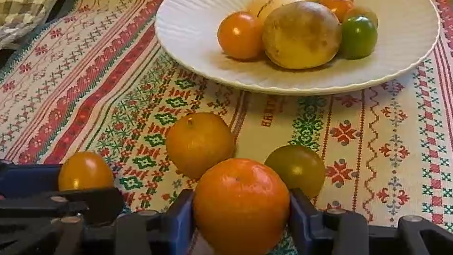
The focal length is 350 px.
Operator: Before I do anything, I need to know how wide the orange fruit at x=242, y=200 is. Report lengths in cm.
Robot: 3.6
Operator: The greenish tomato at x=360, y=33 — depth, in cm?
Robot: 21.6
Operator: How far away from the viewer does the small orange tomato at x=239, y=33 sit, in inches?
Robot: 8.8
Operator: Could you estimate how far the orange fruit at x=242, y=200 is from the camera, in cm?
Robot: 11.9
